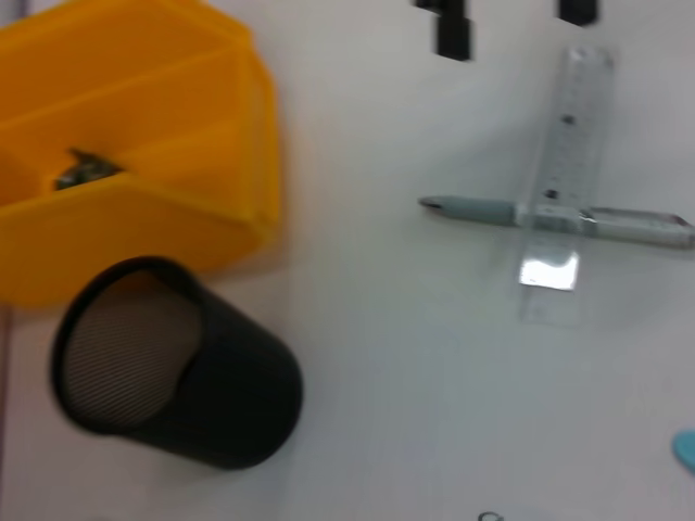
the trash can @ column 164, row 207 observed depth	335 mm
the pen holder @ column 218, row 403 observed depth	297 mm
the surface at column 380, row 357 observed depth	355 mm
